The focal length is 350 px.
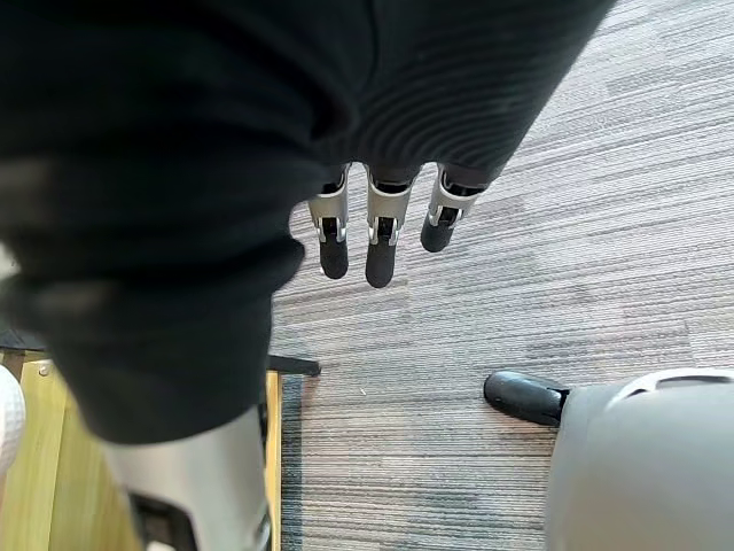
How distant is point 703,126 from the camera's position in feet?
1.709

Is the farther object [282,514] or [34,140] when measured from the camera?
[282,514]

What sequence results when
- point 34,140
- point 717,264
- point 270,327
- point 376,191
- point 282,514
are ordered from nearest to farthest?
point 34,140
point 270,327
point 376,191
point 717,264
point 282,514

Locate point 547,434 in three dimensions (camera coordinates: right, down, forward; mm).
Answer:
(281, 214, 508)

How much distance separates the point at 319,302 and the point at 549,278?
410 millimetres

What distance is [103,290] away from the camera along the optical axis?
4.3cm

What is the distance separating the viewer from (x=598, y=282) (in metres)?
0.529

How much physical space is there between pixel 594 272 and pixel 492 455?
32.2cm

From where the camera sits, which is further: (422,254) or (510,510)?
(422,254)

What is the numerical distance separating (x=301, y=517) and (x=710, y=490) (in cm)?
64.8

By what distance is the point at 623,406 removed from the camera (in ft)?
0.458

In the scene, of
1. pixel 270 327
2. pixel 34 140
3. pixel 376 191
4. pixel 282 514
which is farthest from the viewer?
pixel 282 514

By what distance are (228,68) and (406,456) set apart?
61.6 cm

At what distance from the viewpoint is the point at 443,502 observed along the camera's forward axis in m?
0.536

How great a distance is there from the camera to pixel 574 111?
598 mm

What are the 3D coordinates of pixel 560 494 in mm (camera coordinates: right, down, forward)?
(95, 95, 160)

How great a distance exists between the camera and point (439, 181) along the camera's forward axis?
12.5 cm

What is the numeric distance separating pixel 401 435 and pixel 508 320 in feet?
0.850

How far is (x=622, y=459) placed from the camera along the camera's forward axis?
0.416 ft

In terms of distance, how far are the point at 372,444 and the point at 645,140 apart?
0.670 meters

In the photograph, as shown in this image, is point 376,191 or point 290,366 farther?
point 290,366

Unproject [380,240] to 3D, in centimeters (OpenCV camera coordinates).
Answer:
(1.1, -2.3, 16.1)

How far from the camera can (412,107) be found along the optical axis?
0.062 m
